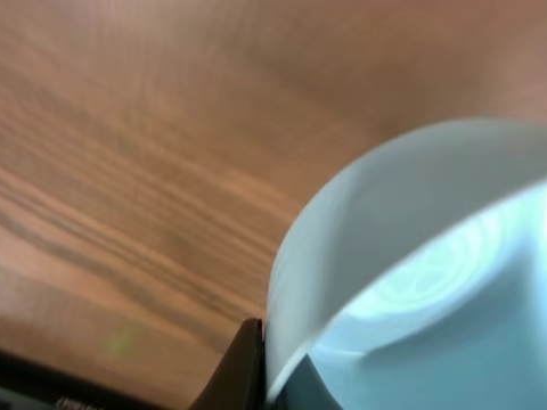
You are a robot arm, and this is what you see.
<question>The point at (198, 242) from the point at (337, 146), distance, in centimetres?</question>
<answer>Around 10.0 cm, point to point.</answer>
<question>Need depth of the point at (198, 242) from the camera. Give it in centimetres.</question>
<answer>22.4 cm.</answer>
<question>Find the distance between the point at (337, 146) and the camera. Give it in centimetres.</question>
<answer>The depth is 19.5 cm.</answer>
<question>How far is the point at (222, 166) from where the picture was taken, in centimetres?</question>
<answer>Its depth is about 20.1 cm.</answer>
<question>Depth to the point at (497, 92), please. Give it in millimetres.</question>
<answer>Looks like 181 mm.</answer>
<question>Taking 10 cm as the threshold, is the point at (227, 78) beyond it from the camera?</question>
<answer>Yes.</answer>
